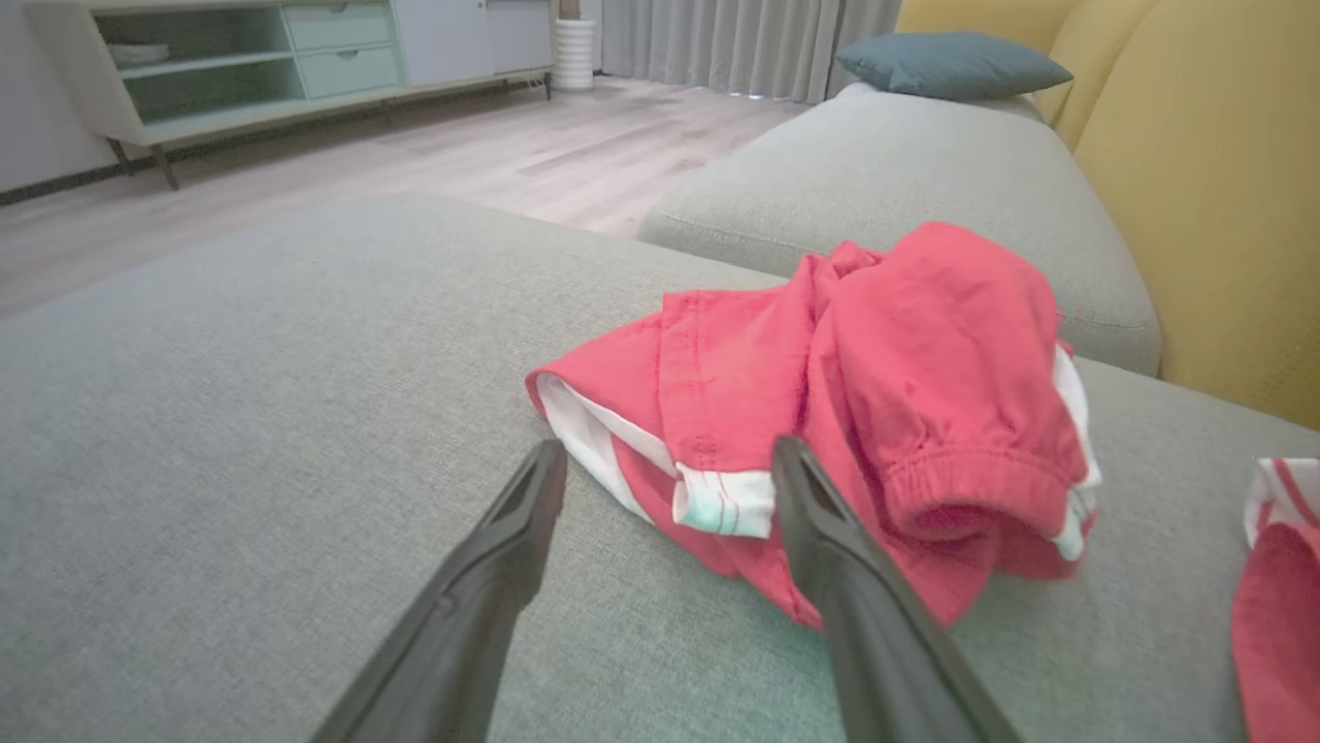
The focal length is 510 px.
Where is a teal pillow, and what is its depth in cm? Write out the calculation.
Location: (960, 65)
Edges: (843, 66), (1061, 66)
Apparent size = 1061 - 843 = 218 px
Actual size ≈ 55.3 cm
Depth = focal length * actual size / apparent size = 510 * 55.3 / 218 = 129.4 cm
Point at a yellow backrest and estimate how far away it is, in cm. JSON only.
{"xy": [1198, 148], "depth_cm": 55.2}
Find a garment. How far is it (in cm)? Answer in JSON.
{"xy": [891, 357], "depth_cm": 16.6}
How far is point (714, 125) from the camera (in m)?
2.52
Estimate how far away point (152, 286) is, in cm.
33.6
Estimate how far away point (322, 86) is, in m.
1.79
